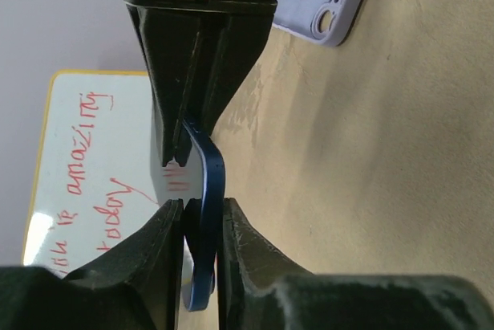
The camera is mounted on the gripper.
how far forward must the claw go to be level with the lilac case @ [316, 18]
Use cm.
16.1

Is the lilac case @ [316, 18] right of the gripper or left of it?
right

